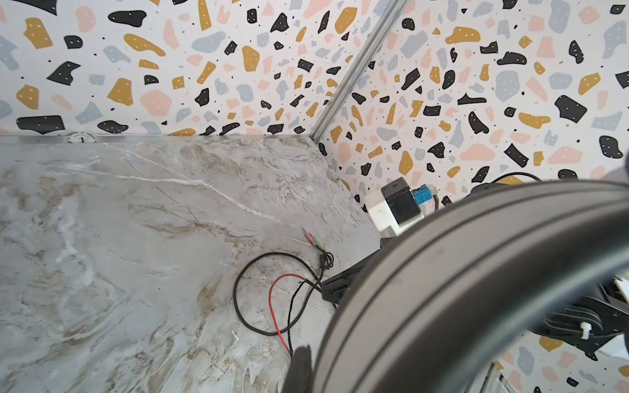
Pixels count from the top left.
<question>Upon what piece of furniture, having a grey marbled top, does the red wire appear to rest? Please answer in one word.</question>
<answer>Table</answer>
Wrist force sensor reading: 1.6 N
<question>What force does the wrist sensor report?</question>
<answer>The wrist sensor reports a force of 1.6 N.</answer>
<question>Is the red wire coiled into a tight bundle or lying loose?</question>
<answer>Lying loose</answer>
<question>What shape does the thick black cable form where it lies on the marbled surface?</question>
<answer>The thick black cable forms a rounded loop.</answer>
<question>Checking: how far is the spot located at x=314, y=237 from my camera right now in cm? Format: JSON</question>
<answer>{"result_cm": 67.8}</answer>
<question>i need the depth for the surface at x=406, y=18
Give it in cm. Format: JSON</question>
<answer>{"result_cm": 76.6}</answer>
